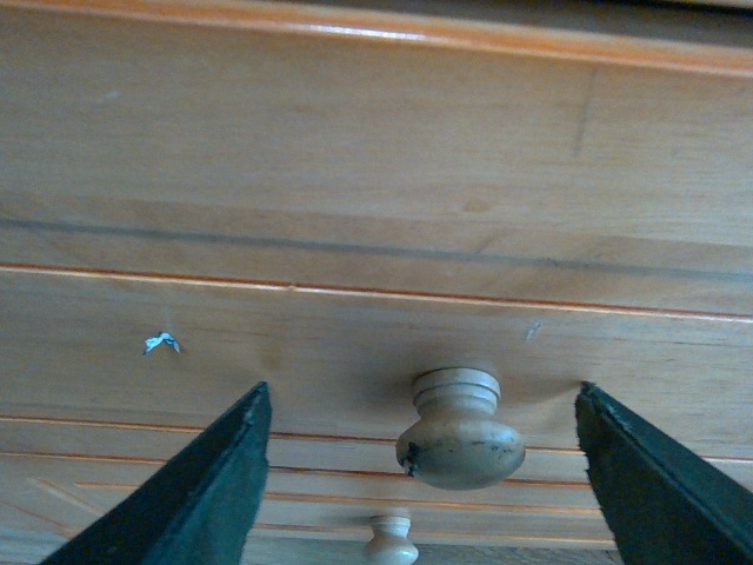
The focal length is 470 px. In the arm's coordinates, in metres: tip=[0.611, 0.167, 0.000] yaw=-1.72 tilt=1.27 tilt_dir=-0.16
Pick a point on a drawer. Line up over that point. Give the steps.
Drawer: at (307, 354)
Going straight down, the gripper lands at: (414, 392)
Offset right in the picture ≈ -0.021 m
Offset up in the picture ≈ 0.001 m
Picture right, in the arm's axes = (cos(yaw), sin(yaw)) = (cos(-1.72), sin(-1.72)) = (-0.149, -0.989)
Picture up, in the arm's axes = (-sin(yaw), cos(yaw)) = (0.989, -0.149)
Move = offset right × picture right + offset up × picture up = -0.021 × (-0.149, -0.989) + 0.001 × (0.989, -0.149) = (0.004, 0.021) m
New position = tip + move = (0.611, 0.167) + (0.004, 0.021) = (0.615, 0.188) m
Length of the move = √(0.004² + 0.021²) = 0.021 m
Lined up already (within 0.02 m)? 0.021 ≥ 0.02, so no
